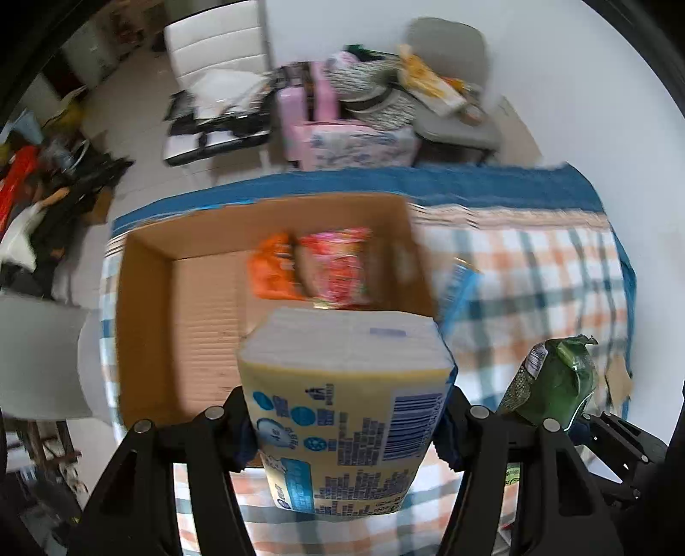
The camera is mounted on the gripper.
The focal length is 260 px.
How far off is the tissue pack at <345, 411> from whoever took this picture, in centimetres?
6.9 cm
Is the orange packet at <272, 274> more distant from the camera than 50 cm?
No
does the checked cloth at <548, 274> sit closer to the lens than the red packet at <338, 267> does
No
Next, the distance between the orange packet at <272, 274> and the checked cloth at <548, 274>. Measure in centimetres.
44.4 cm
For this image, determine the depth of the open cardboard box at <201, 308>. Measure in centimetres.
31.2 cm
